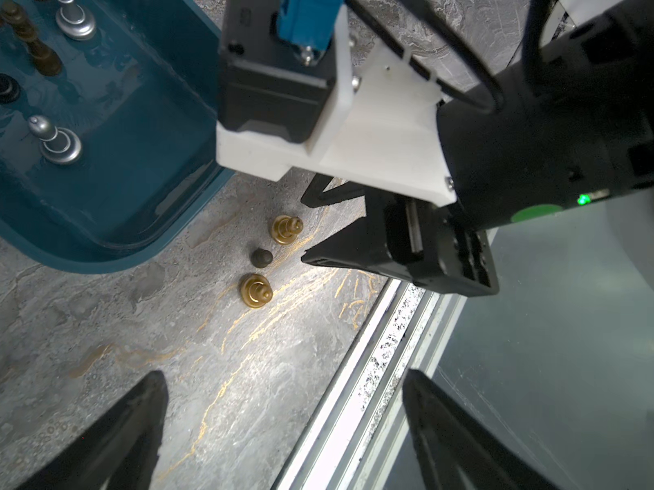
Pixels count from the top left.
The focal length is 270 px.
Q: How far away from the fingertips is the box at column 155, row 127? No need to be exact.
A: Approximately 21 cm.
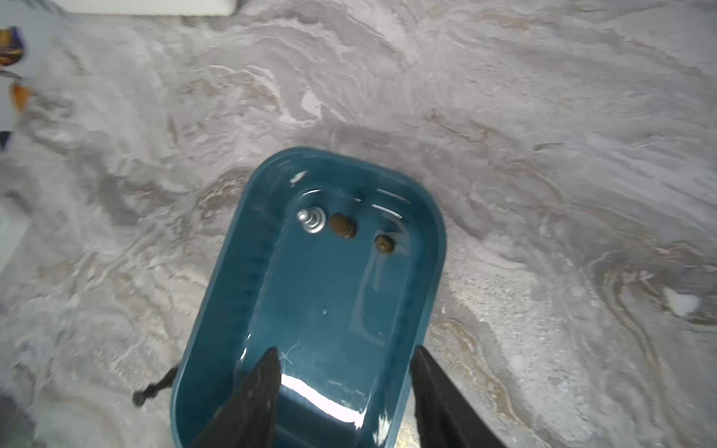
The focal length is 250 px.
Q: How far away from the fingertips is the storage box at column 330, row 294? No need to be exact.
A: Approximately 15 cm.
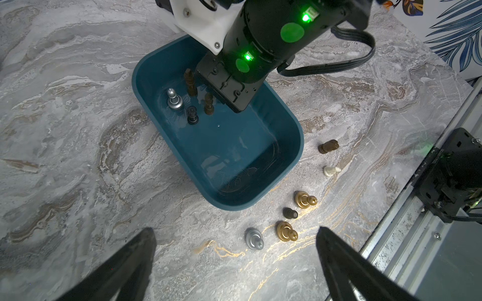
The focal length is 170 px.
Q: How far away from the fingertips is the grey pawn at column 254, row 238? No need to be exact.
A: Approximately 16 cm.
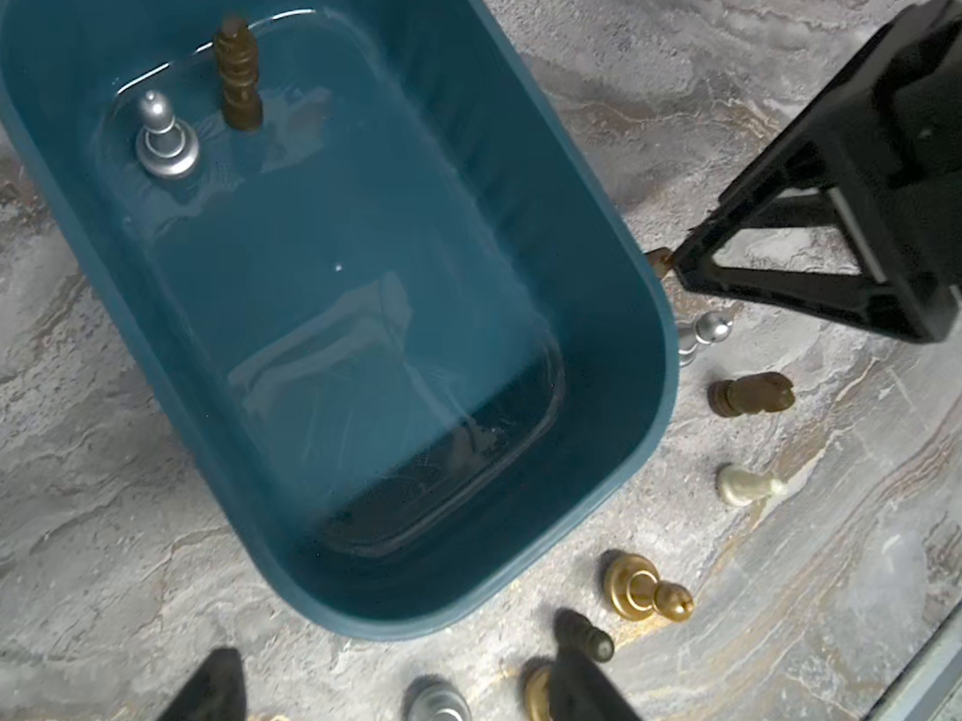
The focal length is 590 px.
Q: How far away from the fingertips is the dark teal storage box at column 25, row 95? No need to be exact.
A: Approximately 20 cm.
